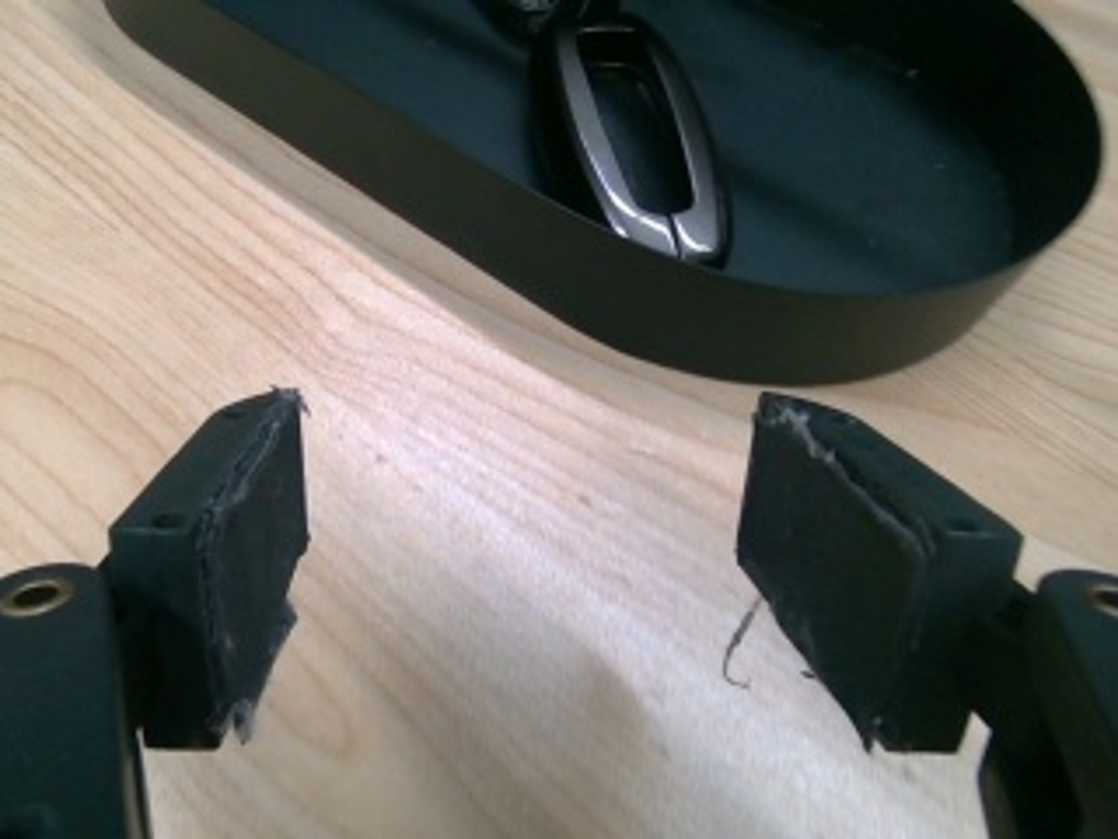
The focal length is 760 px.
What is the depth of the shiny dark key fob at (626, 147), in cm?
17.9
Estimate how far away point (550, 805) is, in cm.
12.0
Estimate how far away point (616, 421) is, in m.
0.158
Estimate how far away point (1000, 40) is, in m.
0.196
